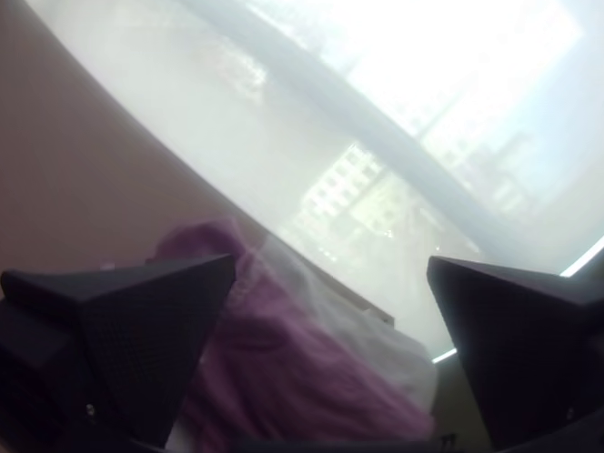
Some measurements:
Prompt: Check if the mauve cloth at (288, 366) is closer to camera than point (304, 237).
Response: yes

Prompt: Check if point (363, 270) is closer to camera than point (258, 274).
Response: no

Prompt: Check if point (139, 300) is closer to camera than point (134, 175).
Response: yes

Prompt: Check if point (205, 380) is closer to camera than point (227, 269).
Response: no

